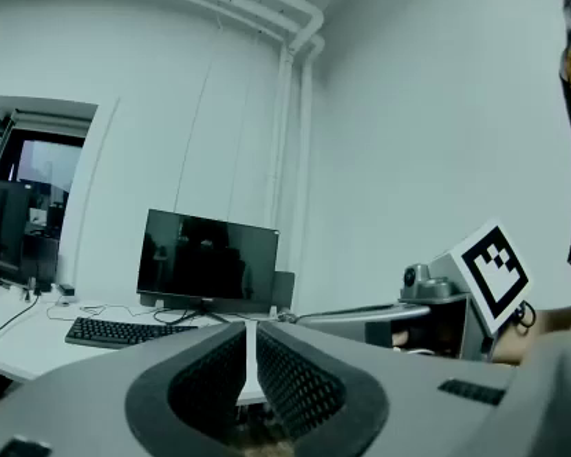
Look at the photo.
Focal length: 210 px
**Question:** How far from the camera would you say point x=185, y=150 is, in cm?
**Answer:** 104.5 centimetres.

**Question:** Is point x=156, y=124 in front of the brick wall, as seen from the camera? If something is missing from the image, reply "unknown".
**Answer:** unknown

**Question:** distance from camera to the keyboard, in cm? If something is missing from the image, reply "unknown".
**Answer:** 49.5 centimetres.

